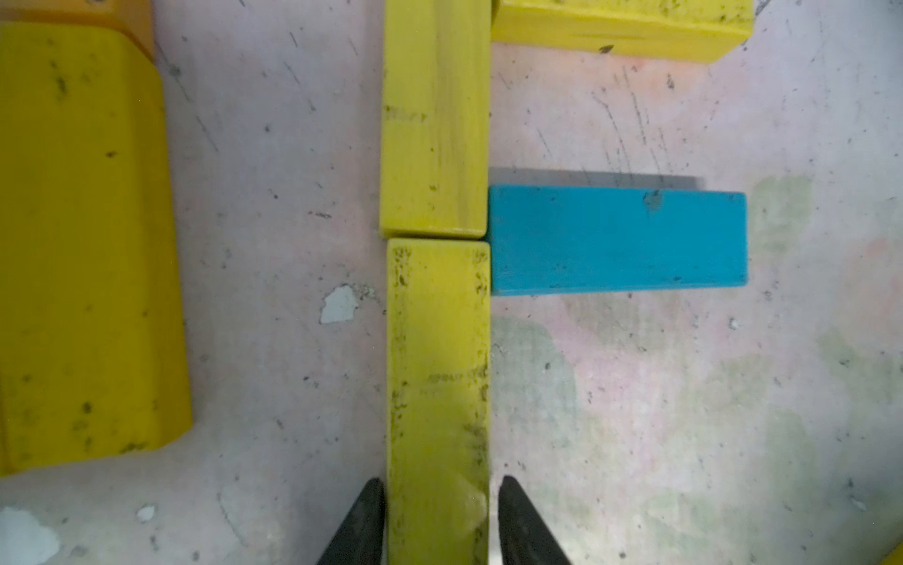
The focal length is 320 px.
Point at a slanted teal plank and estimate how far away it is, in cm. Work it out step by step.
Pixel: (572, 240)
Edges: (616, 189), (616, 290)
Size in pixels = 290 - 189 = 101 px
True size ≈ 2.9 cm
Depth = focal length × true size / size in pixels = 320 × 2.9 / 101 = 9.2 cm
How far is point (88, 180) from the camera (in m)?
0.07
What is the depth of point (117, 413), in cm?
7.1
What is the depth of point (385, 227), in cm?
8.1
